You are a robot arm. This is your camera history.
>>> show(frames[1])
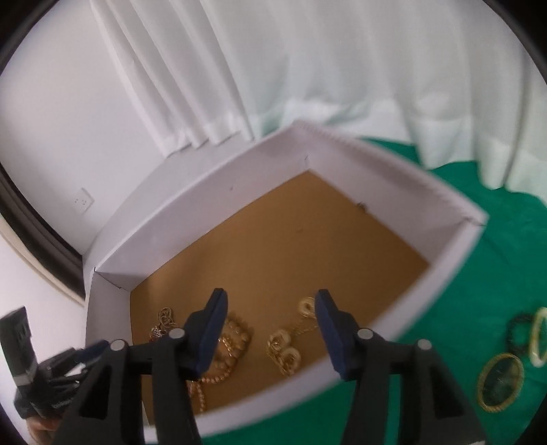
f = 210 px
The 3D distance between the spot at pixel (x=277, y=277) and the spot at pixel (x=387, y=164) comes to 19.4 cm.
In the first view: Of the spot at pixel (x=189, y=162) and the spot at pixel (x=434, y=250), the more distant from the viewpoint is the spot at pixel (x=189, y=162).
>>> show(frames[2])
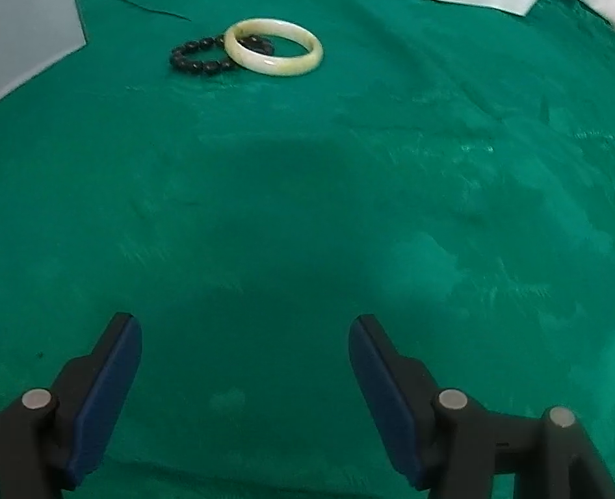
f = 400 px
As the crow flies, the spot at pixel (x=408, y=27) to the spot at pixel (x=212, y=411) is 36.0 cm.
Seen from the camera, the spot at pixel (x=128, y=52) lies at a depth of 29.9 cm.
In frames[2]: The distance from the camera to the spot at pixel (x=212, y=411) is 13.6 cm.
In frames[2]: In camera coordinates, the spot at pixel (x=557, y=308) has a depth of 16.6 cm.
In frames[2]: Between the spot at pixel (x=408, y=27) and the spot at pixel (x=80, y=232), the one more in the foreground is the spot at pixel (x=80, y=232).
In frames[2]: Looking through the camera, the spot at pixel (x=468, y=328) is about 16.1 cm away.
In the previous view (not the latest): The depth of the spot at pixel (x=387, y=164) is 19.3 cm.
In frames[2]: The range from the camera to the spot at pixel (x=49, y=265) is 16.6 cm.
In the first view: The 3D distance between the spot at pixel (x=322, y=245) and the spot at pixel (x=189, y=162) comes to 61.8 cm.
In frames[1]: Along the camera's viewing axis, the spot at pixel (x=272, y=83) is 41.0 cm out.
